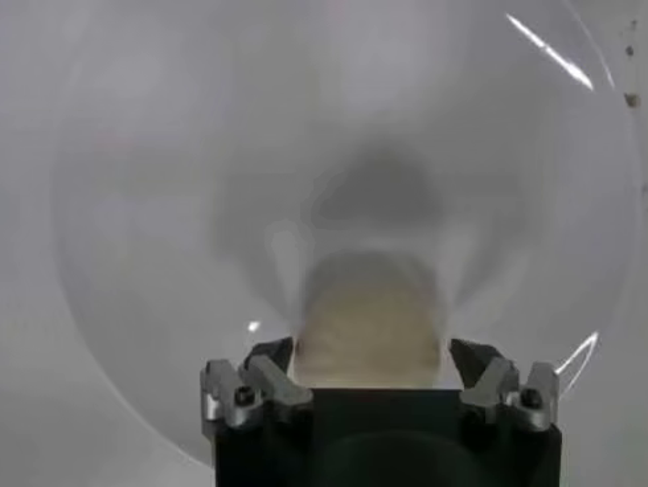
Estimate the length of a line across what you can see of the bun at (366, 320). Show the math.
Real span ≈ 8.5 cm
Opposite edges: (302, 320), (443, 320)
Span in pixels = 443 - 302 = 141 px
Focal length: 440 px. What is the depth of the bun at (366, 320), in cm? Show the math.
Depth = focal length × real span / span in pixels = 440 × 8.5 / 141 = 26.5 cm
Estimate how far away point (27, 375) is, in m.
0.25
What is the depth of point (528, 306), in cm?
26.1
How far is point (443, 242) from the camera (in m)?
0.26
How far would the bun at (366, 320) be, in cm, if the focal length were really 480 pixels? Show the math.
Depth = focal length × real span / span in pixels = 480 × 8.5 / 141 = 28.9 cm
